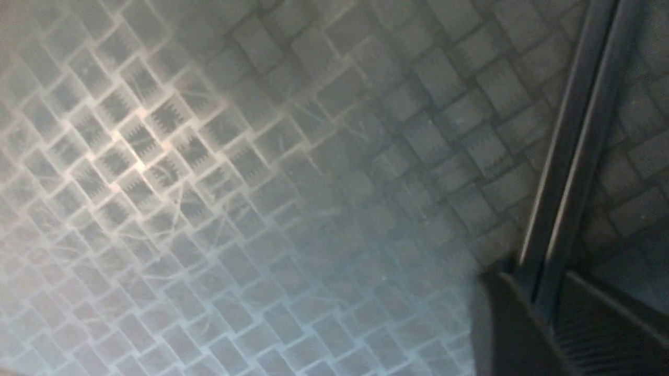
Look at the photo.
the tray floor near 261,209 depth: 12 centimetres.
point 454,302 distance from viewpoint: 12 centimetres.
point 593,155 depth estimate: 10 centimetres.
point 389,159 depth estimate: 11 centimetres.
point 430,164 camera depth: 11 centimetres.
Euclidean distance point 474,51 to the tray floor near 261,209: 6 centimetres.
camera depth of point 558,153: 11 centimetres.
